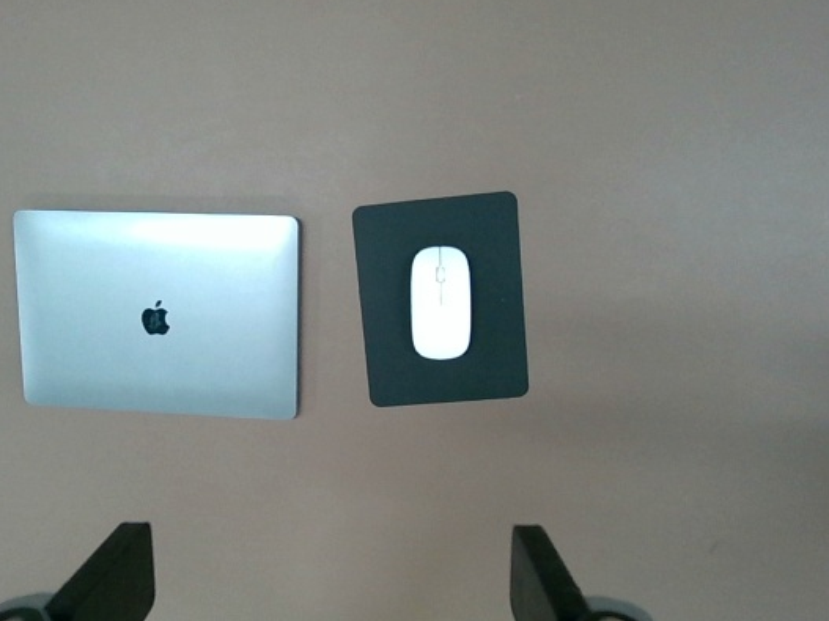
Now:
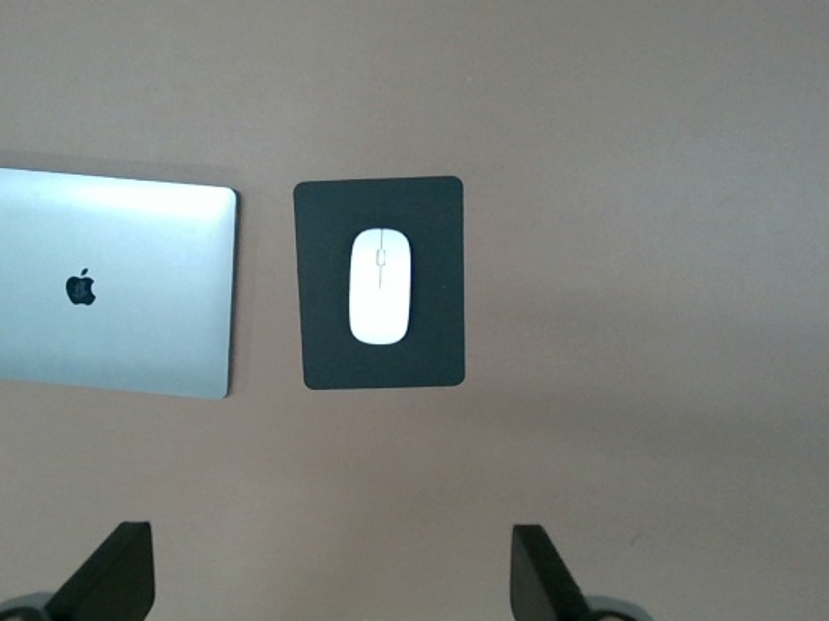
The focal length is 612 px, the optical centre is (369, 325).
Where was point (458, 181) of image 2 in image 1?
[512, 196]
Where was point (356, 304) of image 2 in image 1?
[418, 321]
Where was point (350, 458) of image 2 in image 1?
[418, 472]
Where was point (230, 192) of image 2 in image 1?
[292, 220]
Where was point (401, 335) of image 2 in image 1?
[464, 349]
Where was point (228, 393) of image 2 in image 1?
[298, 414]
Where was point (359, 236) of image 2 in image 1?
[418, 255]
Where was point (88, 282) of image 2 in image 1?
[162, 313]
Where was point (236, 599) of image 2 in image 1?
[313, 616]
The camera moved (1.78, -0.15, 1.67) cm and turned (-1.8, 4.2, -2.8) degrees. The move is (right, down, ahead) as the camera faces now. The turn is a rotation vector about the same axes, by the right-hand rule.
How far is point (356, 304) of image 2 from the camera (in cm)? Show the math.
In image 1: (418, 321)
Lens distortion: small
Without the rotation = (418, 321) rotated by (1.8, -4.2, 2.8) degrees = (374, 303)
Shift in x = 374 - 356 = 18 px
Pixels from centre = 374 - 369 = 5 px
Depth = (focal length · move right - pixels from centre · move ahead) / shift = (612 · 1.78 - 5 · 1.67) / 18 = (1089.36 - 8.35) / 18 = 1081.01 / 18 = 60.1 cm
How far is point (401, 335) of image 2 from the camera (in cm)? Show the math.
In image 1: (464, 349)
Lens distortion: small
Without the rotation = (464, 349) rotated by (1.8, -4.2, 2.8) degrees = (418, 333)
Shift in x = 418 - 401 = 17 px
Pixels from centre = 418 - 369 = 49 px
Depth = (focal length · move right - pixels from centre · move ahead) / shift = (612 · 1.78 - 49 · 1.67) / 17 = (1089.36 - 81.83) / 17 = 1007.53 / 17 = 59.3 cm
